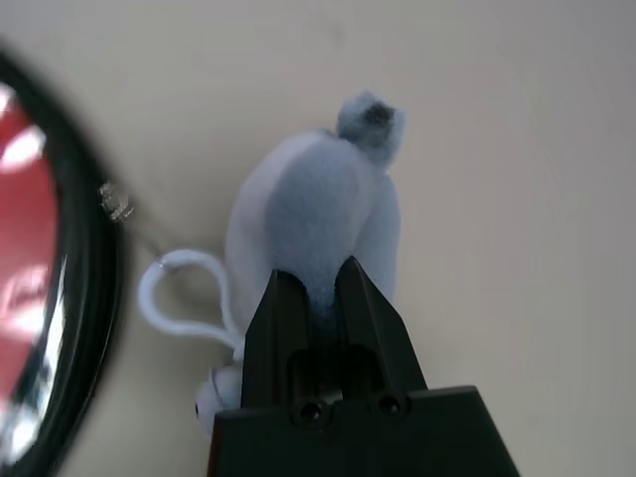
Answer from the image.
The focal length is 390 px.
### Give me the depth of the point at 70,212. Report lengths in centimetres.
14.2

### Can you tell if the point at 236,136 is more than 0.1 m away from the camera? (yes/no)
Yes

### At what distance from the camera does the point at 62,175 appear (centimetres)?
14.2

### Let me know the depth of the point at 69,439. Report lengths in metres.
0.143

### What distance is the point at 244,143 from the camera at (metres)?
0.172

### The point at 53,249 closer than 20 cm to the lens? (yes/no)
Yes

